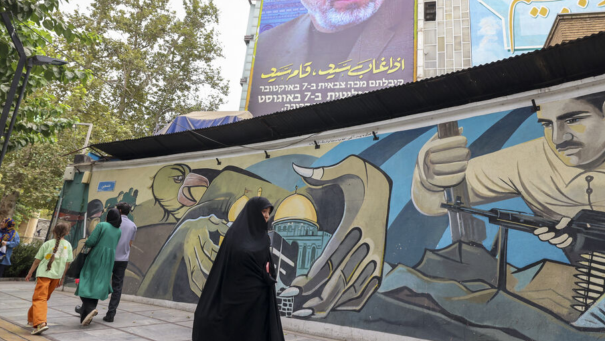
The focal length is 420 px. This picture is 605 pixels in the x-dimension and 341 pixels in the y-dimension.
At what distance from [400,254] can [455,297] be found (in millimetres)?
971

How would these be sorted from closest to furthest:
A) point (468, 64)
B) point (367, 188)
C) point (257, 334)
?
point (257, 334) → point (367, 188) → point (468, 64)

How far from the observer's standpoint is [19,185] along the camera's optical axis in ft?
53.3

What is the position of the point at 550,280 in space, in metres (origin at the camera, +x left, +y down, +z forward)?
(-2.79, 1.23, 4.60)

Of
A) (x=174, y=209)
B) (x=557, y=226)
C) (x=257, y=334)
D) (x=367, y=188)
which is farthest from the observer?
(x=174, y=209)

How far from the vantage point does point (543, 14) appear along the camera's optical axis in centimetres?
1451

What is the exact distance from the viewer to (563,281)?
4.51 metres

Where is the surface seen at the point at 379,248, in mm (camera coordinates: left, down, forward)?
(-1156, 1149, 6290)

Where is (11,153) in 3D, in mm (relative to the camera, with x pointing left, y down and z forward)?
(9494, -617, 14586)

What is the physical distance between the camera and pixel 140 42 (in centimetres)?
2181

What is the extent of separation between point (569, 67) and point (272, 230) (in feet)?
17.7

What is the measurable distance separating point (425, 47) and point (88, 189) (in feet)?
43.9

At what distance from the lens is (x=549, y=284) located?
4.60 m

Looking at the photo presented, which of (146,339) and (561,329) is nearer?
(561,329)

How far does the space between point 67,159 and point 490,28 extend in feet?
58.1

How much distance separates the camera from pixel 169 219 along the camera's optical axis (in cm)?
977

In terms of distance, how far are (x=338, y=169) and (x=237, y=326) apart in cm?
375

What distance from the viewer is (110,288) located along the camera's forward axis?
22.8 feet

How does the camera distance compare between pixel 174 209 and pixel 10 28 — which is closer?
pixel 10 28

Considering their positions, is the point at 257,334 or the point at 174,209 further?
the point at 174,209

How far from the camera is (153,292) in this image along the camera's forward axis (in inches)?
374

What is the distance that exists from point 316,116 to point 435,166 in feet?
7.81

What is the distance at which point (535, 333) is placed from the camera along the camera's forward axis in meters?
4.58
